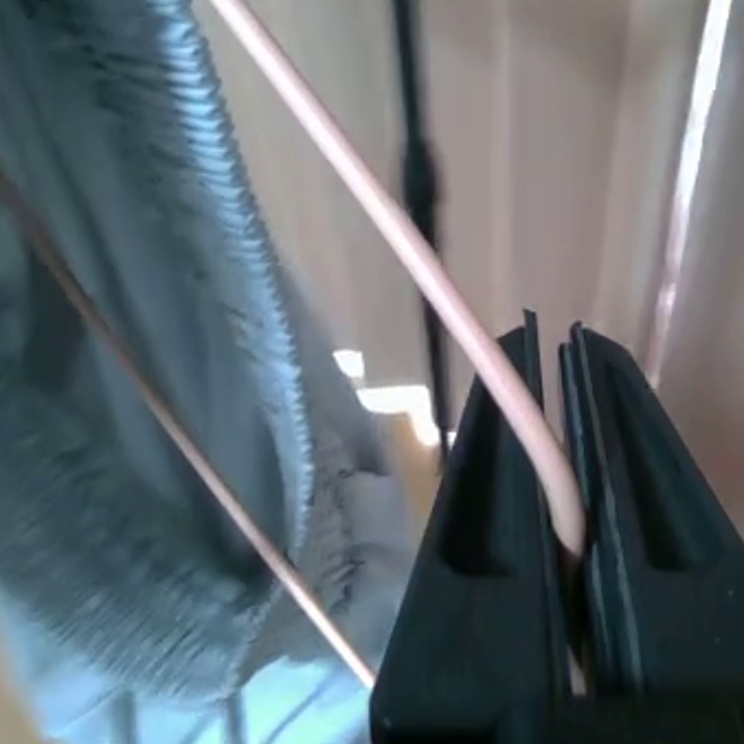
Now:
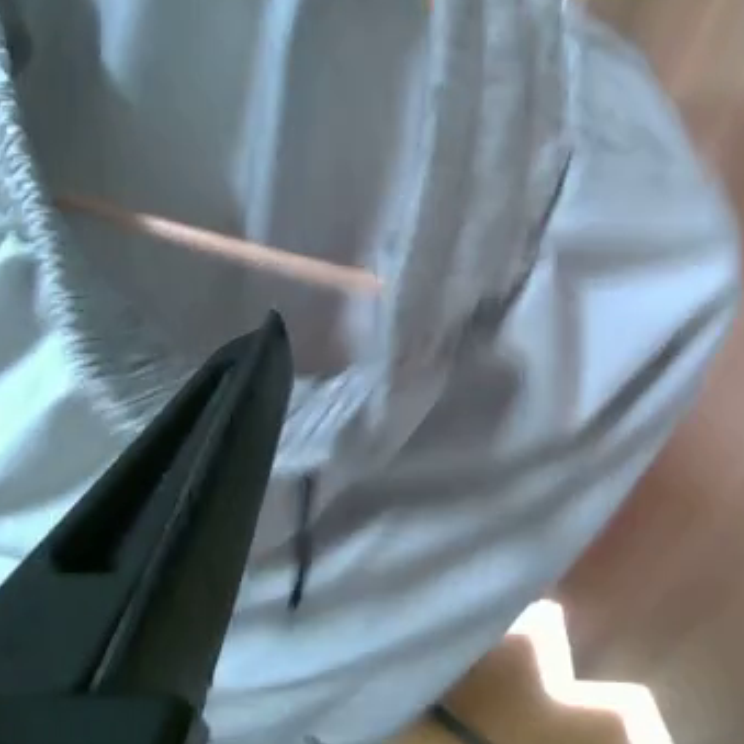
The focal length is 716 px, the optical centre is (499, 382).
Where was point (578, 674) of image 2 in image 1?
out of view
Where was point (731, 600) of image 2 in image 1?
out of view
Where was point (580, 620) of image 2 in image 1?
out of view
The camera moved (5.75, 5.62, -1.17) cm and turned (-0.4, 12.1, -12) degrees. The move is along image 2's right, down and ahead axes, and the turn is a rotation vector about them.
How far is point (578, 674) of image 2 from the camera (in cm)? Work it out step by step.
In image 1: out of view, so can't triangulate
Estimated depth ≈ 103.2 cm
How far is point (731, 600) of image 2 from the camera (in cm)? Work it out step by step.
In image 1: out of view, so can't triangulate
Estimated depth ≈ 80.1 cm
